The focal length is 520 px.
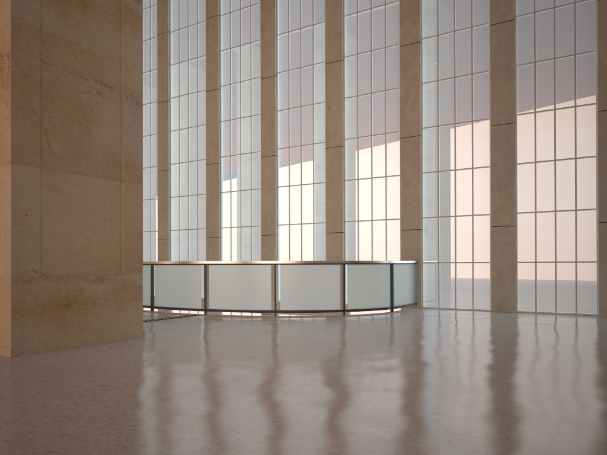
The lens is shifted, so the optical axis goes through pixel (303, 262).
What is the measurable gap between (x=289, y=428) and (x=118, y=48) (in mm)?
9771

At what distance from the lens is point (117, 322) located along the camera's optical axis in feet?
37.7

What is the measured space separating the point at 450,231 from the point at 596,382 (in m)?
12.1

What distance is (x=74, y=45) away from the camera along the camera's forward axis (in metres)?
10.7

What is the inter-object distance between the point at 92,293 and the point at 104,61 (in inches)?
196

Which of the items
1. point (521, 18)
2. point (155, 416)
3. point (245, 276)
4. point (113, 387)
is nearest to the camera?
point (155, 416)

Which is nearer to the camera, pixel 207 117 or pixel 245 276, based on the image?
pixel 245 276

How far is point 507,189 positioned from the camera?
58.7ft

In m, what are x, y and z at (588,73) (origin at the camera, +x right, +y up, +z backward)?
(9.10, 6.03, -16.76)

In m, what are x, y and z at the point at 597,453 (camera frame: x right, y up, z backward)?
(2.59, -1.69, -4.62)

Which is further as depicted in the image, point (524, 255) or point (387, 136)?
point (387, 136)

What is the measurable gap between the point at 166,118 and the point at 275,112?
6.73m

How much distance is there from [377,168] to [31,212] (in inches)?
539

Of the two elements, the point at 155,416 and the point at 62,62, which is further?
the point at 62,62

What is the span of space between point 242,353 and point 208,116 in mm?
17853

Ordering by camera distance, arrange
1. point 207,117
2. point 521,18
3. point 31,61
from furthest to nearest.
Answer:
point 207,117, point 521,18, point 31,61

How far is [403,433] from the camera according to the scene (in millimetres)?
5180

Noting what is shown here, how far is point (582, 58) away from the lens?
16.9m

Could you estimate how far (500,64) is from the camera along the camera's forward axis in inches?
710

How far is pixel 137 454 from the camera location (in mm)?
4621

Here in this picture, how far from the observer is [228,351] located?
1003 cm

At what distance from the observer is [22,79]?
9711 millimetres

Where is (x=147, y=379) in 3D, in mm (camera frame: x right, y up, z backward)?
(-2263, -1711, -7630)
